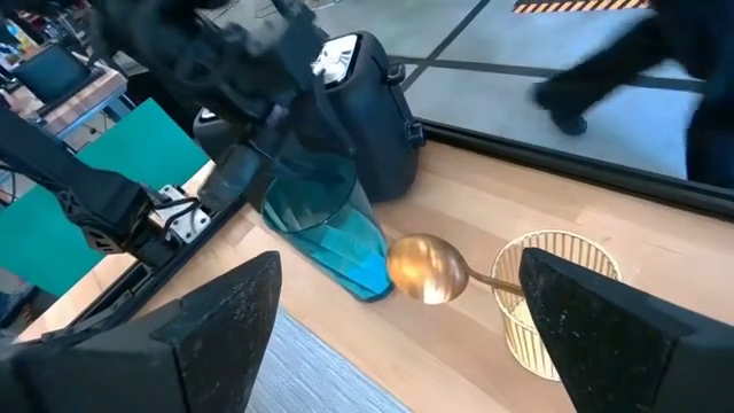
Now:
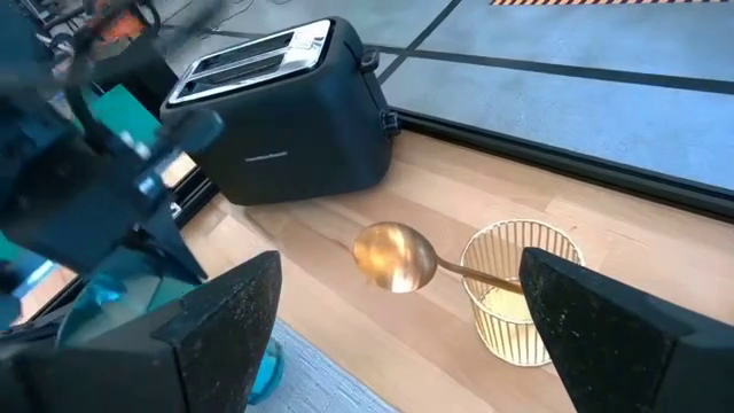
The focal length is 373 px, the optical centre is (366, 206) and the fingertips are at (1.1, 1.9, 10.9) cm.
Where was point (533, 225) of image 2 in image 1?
[565, 236]
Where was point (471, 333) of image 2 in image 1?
[502, 346]
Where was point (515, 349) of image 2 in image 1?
[545, 362]
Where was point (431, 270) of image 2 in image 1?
[463, 281]
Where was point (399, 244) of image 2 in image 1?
[430, 256]
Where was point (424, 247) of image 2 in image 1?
[455, 258]
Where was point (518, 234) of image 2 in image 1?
[550, 245]
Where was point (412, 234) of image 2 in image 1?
[443, 245]
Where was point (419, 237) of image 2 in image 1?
[450, 248]
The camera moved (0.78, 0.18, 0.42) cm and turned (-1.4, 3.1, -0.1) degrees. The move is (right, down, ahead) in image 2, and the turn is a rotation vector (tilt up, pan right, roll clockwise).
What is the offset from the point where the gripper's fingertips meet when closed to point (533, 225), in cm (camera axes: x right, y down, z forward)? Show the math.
Same point in image 1: (565, 236)
Lens distortion: small
Corrected for the turn = (565, 236) rotated by (1.4, -3.1, 0.1) degrees = (539, 226)
Disparity in x = 539 − 533 = 6 px, too small to triangulate
Estimated depth ≈ 28.3 cm
Right of the camera = (x − centre x) × depth / focal length = (533 − 366) × 28.3 / 373 = 12.7 cm
Down from the camera = (y − centre y) × depth / focal length = (225 − 206) × 28.3 / 373 = 1.4 cm
Offset = (right, down, depth) − fingertips = (12.7, 1.4, 28.3) − (1.1, 1.9, 10.9) = (11.6, -0.5, 17.4) cm
Between the fingers? no
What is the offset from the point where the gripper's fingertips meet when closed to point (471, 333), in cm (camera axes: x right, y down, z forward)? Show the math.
Same point in image 1: (502, 346)
Lens distortion: small
Corrected for the turn = (502, 346) rotated by (1.4, -3.1, 0.1) degrees = (478, 334)
Disparity in x = 478 − 471 = 7 px, too small to triangulate
Estimated depth ≈ 34.0 cm
Right of the camera ≈ 9.7 cm
Down from the camera ≈ 11.7 cm
Offset = (right, down, depth) − fingertips = (9.7, 11.7, 34.0) − (1.1, 1.9, 10.9) = (8.6, 9.8, 23.1) cm
Between the fingers? no
